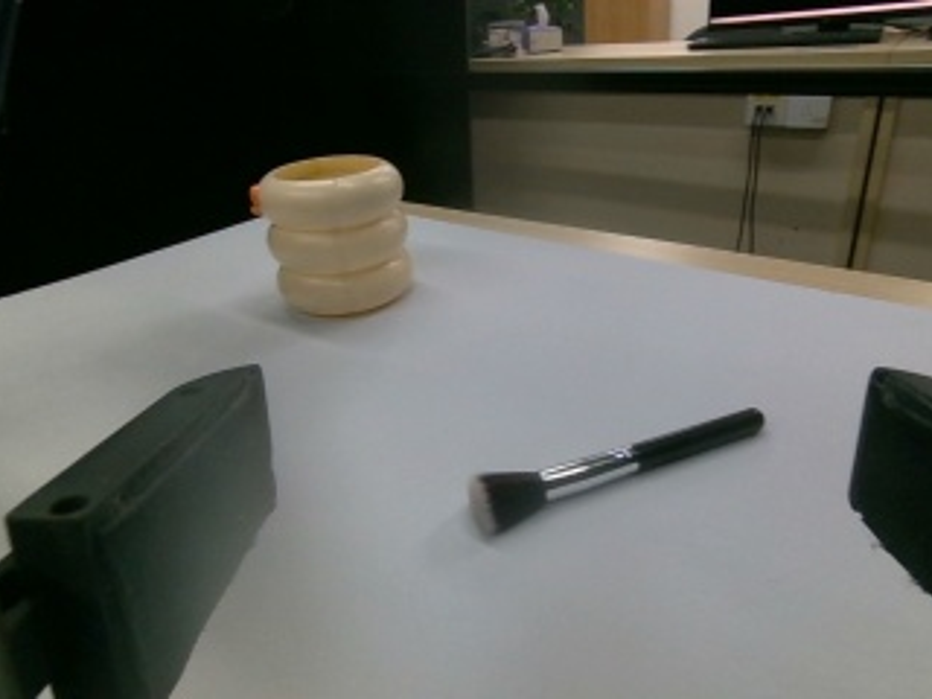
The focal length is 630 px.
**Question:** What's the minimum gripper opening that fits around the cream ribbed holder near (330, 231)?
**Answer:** 3.8 inches

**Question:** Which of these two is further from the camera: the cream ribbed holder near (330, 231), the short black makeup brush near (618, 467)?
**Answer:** The cream ribbed holder

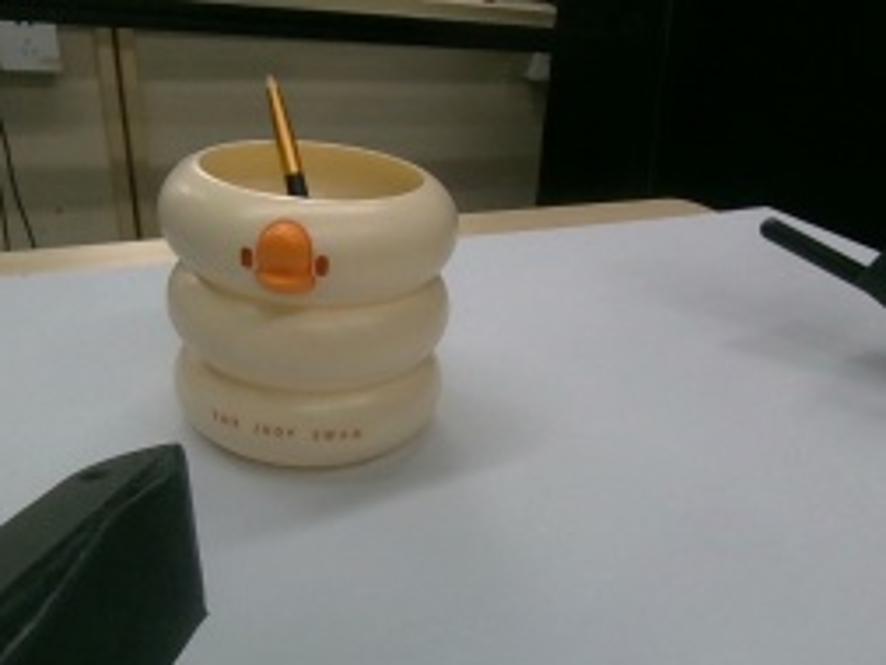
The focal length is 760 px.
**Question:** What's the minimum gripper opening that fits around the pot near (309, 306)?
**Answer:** 3.8 inches

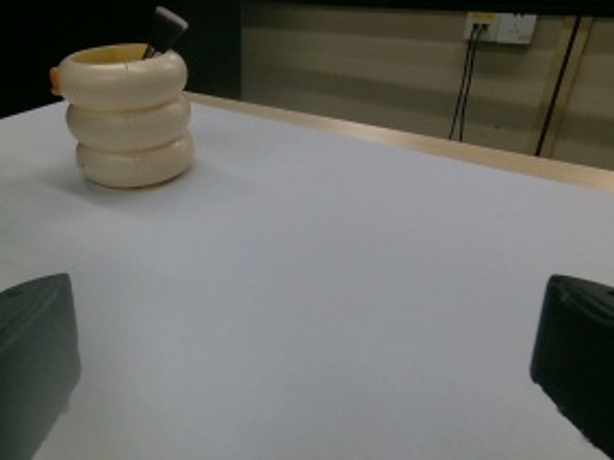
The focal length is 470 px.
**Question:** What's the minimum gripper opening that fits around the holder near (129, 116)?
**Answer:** 3.9 inches

